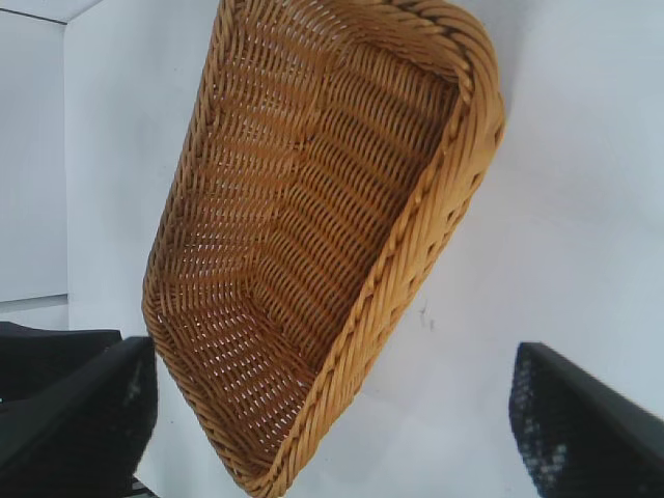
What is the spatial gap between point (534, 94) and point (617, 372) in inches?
5.61

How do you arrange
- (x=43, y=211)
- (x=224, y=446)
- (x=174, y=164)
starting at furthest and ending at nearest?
(x=43, y=211) > (x=174, y=164) > (x=224, y=446)

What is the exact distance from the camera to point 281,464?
0.920ft

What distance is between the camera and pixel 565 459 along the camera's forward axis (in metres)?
0.10

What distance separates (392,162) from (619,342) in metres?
0.16

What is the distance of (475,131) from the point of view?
0.21 m

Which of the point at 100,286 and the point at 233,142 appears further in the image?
the point at 100,286

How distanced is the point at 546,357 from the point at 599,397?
0.02 metres

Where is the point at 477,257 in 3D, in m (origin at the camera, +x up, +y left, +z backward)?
(-0.011, -0.080, -0.298)

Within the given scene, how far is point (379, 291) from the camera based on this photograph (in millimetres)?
244

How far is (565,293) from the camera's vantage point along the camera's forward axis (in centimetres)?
26.5

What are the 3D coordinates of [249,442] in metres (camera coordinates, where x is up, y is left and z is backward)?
(-0.122, 0.051, -0.318)

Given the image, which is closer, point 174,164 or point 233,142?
point 233,142

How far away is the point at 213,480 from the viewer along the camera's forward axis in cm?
50.0

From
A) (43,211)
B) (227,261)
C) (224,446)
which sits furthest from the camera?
(43,211)

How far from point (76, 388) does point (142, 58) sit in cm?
54.8

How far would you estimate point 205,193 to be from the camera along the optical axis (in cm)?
36.4

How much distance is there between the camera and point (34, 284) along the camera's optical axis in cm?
72.7

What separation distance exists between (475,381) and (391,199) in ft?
0.39

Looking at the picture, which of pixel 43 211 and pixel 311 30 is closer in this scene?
pixel 311 30

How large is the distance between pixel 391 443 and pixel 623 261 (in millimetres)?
177

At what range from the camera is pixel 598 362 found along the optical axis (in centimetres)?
25.5

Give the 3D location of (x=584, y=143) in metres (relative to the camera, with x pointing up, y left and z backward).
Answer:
(0.046, -0.121, -0.261)
